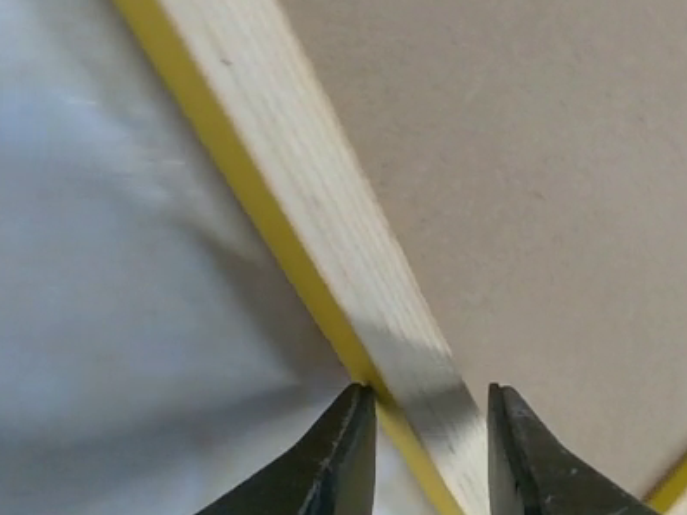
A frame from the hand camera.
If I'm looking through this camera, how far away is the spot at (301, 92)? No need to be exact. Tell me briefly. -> The distance between the lens and the spot at (301, 92) is 0.13m.
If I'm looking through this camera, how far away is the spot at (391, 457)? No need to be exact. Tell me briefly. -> The distance between the lens and the spot at (391, 457) is 0.17m.
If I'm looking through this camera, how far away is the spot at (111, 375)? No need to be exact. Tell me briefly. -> The distance between the lens and the spot at (111, 375) is 0.13m.
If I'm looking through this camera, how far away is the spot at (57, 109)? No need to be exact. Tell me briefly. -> The distance between the lens and the spot at (57, 109) is 0.11m.
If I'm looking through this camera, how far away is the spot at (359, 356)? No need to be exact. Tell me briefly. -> The distance between the lens and the spot at (359, 356) is 0.15m.
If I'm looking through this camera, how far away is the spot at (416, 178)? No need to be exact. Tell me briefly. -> The distance between the lens and the spot at (416, 178) is 0.14m.
